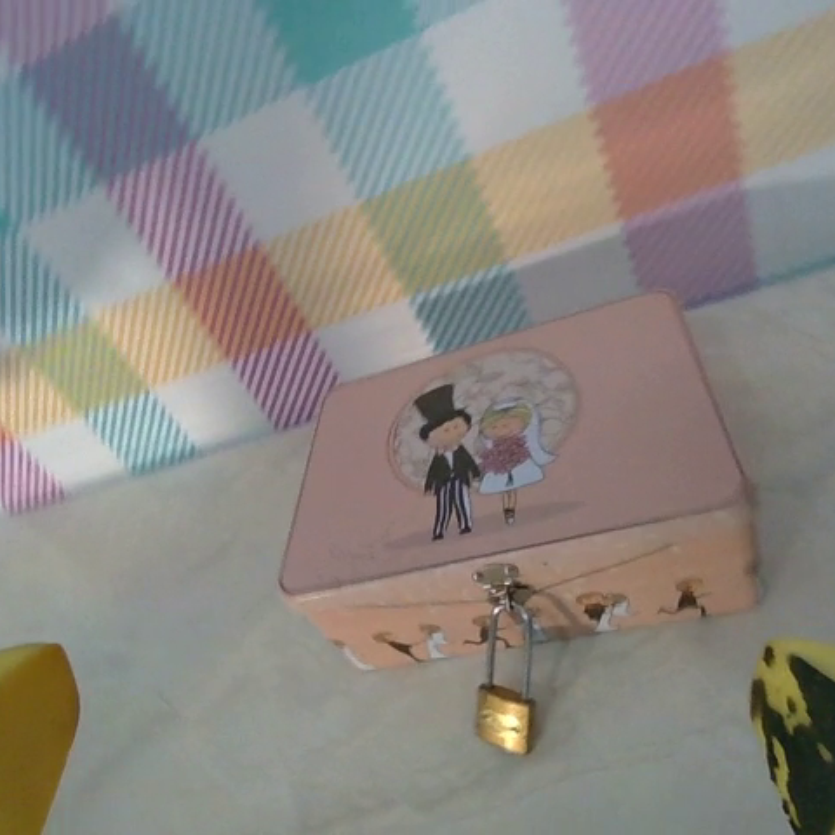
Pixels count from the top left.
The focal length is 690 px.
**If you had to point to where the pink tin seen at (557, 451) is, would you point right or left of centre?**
right

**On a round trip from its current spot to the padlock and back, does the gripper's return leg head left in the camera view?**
yes

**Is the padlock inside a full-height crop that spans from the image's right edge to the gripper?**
yes

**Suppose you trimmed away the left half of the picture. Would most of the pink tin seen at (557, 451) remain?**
yes

